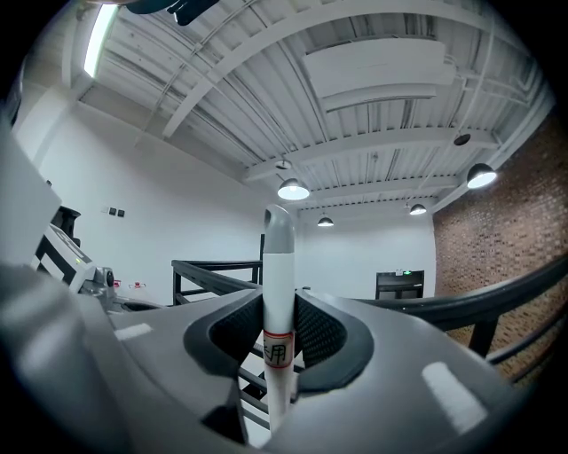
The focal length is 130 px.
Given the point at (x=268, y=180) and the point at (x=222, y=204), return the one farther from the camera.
point at (x=268, y=180)
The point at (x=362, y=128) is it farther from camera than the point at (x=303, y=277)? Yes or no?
no
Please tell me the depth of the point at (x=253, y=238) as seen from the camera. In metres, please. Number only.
3.25
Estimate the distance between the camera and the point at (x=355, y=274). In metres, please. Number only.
4.43
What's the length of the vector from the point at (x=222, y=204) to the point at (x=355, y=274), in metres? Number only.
4.91
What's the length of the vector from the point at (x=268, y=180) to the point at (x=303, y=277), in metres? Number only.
4.05
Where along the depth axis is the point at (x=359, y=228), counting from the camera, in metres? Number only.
4.69
